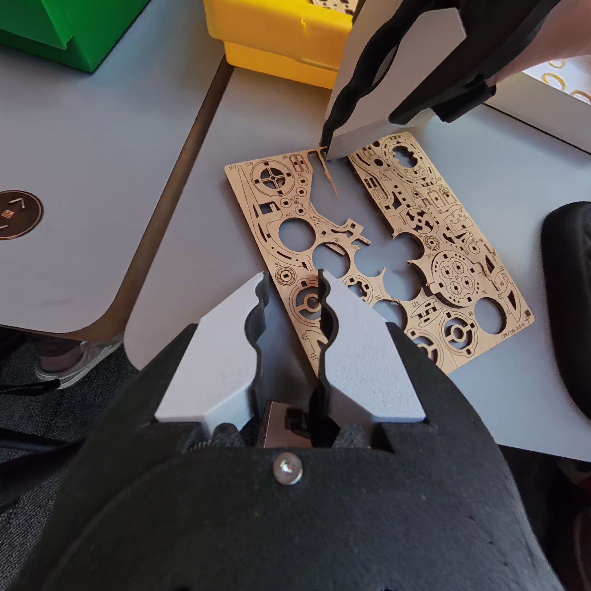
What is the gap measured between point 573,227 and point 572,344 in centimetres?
9.3

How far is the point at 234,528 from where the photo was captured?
0.140 feet

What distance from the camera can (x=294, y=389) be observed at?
0.139 m

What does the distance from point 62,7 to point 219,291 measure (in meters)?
0.204

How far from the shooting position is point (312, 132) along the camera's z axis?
20.0 centimetres

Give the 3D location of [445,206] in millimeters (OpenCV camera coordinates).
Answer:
(118, -70, 195)

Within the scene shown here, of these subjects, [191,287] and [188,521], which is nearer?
[188,521]

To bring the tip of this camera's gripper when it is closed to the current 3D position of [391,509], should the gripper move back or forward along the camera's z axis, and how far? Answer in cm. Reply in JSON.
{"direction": "back", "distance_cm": 10.8}

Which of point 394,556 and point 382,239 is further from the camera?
point 382,239

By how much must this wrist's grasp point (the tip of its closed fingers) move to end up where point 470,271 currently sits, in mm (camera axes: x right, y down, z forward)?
(127, -3, 27)

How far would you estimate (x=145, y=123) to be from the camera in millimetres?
186

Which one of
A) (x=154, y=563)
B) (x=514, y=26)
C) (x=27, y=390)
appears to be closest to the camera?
(x=154, y=563)

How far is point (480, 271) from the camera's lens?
0.182 meters

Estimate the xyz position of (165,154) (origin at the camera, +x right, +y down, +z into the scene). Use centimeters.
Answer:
(-9.5, -10.3, 18.1)

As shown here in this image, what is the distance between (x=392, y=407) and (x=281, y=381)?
0.276 feet

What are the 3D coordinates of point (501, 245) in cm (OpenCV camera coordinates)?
(16.4, -4.0, 19.8)

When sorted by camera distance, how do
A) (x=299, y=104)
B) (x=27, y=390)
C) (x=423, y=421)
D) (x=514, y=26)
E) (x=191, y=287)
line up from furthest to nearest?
(x=27, y=390), (x=299, y=104), (x=191, y=287), (x=514, y=26), (x=423, y=421)

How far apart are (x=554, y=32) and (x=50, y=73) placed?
0.308 m

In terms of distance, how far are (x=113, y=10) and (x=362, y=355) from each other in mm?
309

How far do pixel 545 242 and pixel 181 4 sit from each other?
15.26 inches

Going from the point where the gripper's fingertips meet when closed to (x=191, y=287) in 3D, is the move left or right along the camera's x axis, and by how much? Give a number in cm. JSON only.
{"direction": "left", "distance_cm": 6.1}

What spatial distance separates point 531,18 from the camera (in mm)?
86

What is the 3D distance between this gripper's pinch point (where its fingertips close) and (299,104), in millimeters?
154

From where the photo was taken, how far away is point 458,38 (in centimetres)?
10.1

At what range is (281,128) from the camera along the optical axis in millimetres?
196

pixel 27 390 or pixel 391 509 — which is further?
pixel 27 390

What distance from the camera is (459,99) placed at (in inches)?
5.09
